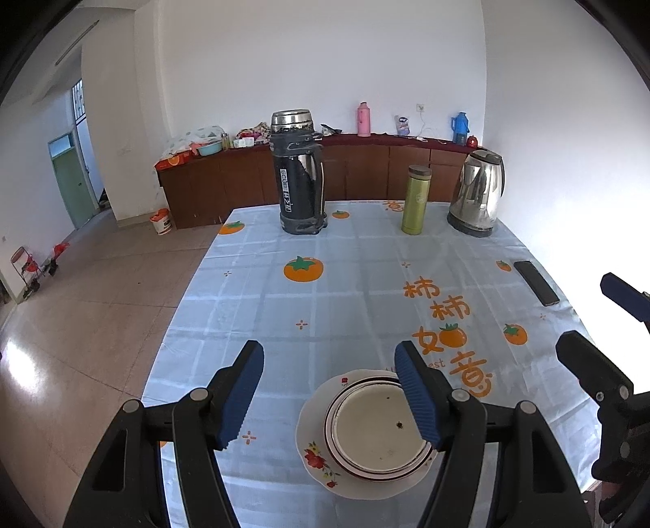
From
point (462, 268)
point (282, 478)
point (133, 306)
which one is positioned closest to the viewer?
point (282, 478)

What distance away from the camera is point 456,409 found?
0.071 meters

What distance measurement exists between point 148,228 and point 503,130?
174.23 inches

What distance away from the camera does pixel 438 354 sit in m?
0.378

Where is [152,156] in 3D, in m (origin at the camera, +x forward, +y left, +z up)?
(2.322, 2.239, 1.570)

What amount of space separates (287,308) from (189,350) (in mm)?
211

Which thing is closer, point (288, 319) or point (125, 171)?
point (288, 319)

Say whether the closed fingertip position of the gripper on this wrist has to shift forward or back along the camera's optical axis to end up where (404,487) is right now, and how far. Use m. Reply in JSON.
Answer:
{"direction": "forward", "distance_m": 0.069}

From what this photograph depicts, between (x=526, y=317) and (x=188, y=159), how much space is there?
9.290 ft

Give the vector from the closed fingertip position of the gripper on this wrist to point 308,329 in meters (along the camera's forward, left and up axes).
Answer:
(0.307, 0.034, -0.053)

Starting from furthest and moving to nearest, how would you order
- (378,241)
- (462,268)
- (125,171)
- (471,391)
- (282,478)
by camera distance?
(125,171) → (378,241) → (462,268) → (471,391) → (282,478)

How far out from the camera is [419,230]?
25.94 inches

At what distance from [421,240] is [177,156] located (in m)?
2.529

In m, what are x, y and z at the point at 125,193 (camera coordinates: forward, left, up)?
(2.621, 2.977, 1.265)

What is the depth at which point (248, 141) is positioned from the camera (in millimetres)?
2121

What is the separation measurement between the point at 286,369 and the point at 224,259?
37.0 cm

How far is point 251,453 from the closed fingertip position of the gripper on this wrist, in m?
0.270

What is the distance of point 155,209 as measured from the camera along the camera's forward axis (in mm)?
2810

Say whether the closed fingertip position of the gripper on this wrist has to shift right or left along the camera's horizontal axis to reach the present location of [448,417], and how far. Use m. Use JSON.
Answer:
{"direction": "right", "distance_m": 0.042}

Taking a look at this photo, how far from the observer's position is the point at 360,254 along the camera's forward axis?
0.597 meters

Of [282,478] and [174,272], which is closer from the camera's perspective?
[282,478]

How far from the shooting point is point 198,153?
210.5 centimetres

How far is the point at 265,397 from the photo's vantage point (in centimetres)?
34.0

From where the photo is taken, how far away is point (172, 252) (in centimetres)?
220.4

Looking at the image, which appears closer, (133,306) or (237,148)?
(133,306)

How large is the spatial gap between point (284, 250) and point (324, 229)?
14.4 centimetres

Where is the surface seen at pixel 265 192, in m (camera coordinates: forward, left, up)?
(2.333, 0.620, 0.868)
